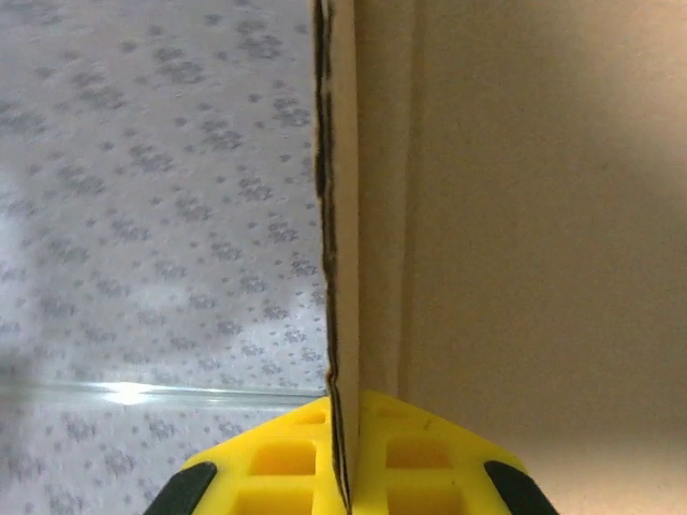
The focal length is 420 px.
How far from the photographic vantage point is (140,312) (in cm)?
66.1

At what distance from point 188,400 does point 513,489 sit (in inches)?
34.53

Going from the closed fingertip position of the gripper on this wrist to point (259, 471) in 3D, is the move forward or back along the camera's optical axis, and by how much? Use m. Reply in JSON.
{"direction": "back", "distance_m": 0.024}

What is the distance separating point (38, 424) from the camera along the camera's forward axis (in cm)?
68.0

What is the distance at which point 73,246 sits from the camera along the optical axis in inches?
21.50

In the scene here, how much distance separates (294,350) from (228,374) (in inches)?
5.67

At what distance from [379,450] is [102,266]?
2.022 feet

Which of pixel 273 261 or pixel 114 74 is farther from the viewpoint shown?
pixel 273 261

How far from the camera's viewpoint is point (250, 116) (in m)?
0.48

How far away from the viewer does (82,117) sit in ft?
1.44

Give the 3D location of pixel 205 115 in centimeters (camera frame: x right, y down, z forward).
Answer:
(-15.7, -16.1, 47.1)

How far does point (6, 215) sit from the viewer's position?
49.5 cm

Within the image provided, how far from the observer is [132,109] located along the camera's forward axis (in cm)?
44.7

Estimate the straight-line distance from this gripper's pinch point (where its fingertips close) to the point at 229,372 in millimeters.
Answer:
804

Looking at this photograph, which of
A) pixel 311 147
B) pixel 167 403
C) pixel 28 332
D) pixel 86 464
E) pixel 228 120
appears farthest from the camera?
pixel 167 403

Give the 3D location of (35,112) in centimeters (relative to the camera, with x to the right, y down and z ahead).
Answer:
(-31.7, -15.0, 42.6)

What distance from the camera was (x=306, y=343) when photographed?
2.741ft

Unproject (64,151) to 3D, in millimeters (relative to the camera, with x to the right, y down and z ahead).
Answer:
(-310, -118, 460)

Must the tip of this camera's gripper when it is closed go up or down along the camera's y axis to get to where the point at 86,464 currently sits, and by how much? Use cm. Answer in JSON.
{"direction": "down", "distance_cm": 30.0}

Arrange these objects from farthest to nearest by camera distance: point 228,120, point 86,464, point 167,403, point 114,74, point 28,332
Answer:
1. point 167,403
2. point 86,464
3. point 28,332
4. point 228,120
5. point 114,74

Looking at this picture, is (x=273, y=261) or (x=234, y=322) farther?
(x=234, y=322)

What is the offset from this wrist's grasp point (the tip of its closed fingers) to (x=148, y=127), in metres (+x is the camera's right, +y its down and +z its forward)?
(-0.220, -0.181, 0.371)

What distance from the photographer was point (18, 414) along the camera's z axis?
67.7 cm

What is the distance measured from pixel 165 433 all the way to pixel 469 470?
842mm

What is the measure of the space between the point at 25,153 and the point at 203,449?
58.4 cm

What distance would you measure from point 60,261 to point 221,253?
0.686 ft

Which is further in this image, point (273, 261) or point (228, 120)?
point (273, 261)
